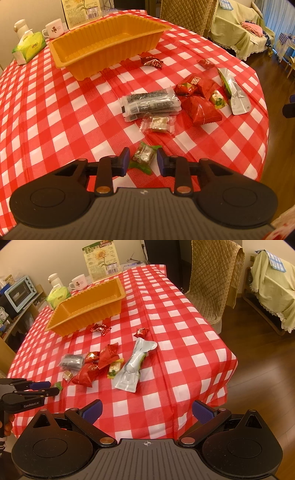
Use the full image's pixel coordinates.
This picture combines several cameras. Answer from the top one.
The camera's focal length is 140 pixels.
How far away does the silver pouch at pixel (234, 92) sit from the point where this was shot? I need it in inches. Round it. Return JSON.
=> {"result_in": 8}
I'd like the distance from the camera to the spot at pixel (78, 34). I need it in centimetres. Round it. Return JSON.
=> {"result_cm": 32}
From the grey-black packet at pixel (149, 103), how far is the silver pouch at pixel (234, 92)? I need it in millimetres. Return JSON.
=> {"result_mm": 161}
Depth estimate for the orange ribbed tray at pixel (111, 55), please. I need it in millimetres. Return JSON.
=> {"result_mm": 259}
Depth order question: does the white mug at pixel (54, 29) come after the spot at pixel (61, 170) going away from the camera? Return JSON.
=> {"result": true}
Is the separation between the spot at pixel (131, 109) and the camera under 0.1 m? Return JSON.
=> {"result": false}
